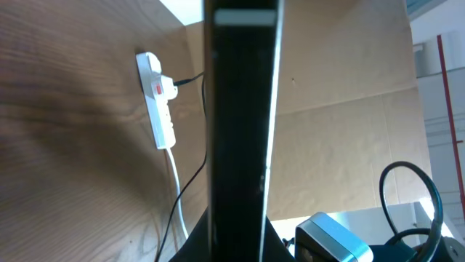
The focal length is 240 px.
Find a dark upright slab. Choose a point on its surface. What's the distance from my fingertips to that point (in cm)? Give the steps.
Where the fingertips would meet: pixel (232, 215), depth ≈ 9.5 cm
Dark upright slab: pixel (240, 131), depth ≈ 4.8 cm
Forward = object depth - fingertip depth = 4.8 - 9.5 = -4.7 cm
Right of the fingertips ≈ 0.2 cm
Down from the fingertips ≈ -3.4 cm
Distance = sqrt(forward^2 + right^2 + down^2) = sqrt((-4.7)^2 + 0.2^2 + (-3.4)^2) = 5.8 cm
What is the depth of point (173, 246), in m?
0.503
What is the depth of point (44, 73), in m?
0.272
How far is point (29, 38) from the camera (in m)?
0.262
